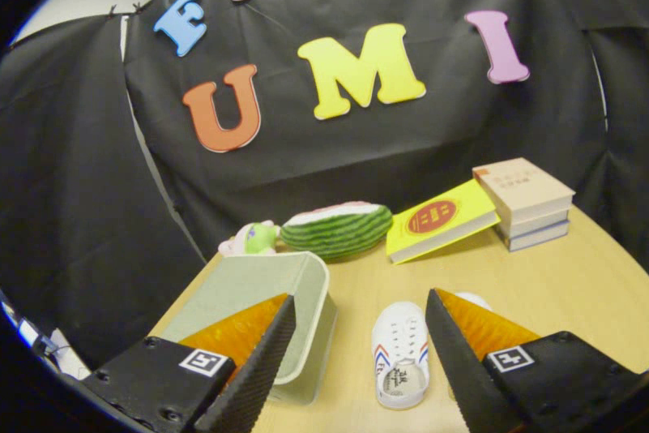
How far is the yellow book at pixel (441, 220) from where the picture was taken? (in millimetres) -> Approximately 592 mm
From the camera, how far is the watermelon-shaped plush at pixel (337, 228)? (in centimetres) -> Approximately 61 cm
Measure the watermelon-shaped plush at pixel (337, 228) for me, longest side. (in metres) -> Approximately 0.29 m
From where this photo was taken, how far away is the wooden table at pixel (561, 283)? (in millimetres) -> Approximately 358 mm
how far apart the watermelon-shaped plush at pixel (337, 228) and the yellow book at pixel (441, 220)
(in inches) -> Approximately 10 in
